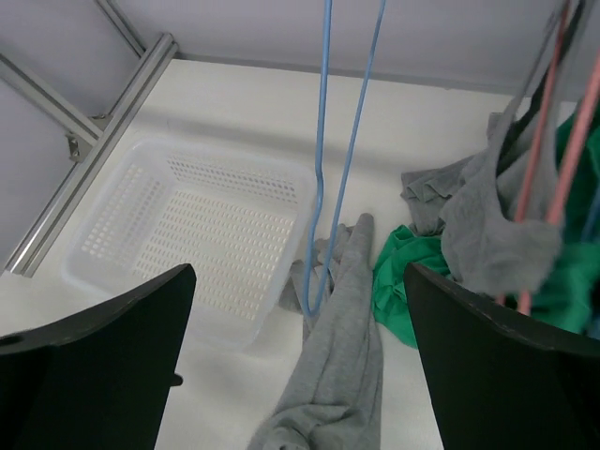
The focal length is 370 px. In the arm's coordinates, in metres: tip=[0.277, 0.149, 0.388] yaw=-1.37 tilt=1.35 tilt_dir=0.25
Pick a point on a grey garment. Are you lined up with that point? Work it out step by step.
Grey garment: at (328, 410)
Going straight down, the gripper lands at: (369, 368)
Gap right in the picture ≈ -0.051 m
Gap up in the picture ≈ -0.049 m
Picture right, in the arm's axes = (cos(yaw), sin(yaw)) = (cos(-1.37), sin(-1.37)) = (0.199, -0.980)
Picture up, in the arm's axes = (-sin(yaw), cos(yaw)) = (0.980, 0.199)
Move = gap right × picture right + gap up × picture up = -0.051 × (0.199, -0.980) + (-0.049) × (0.980, 0.199) = (-0.058, 0.040) m
Goal = tip + move = (0.277, 0.149) + (-0.058, 0.040) = (0.219, 0.189) m
Length of the move = √((-0.058)² + 0.040²) = 0.070 m
Lined up (within 0.02 m)? 0.070 ≥ 0.02, so no
